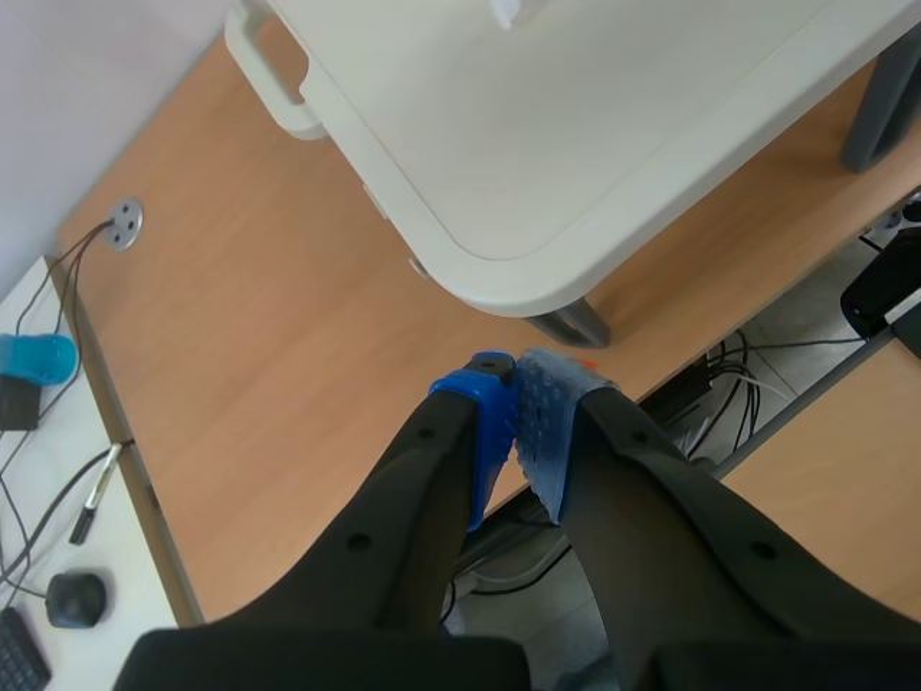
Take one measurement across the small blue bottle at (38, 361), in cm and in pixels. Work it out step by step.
Real span ≈ 6.4 cm
Edge pixels: (38, 336), (38, 385)
Span in the image = 385 - 336 = 49 px
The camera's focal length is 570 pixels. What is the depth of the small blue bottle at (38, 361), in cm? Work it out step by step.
Distance from the camera = focal length * real span / span in the image = 570 * 6.4 / 49 = 74.4 cm
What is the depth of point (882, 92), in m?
0.324
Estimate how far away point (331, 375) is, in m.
0.585
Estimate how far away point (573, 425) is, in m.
0.105
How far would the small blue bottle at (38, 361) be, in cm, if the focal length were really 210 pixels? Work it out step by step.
Distance from the camera = focal length * real span / span in the image = 210 * 6.4 / 49 = 27.4 cm
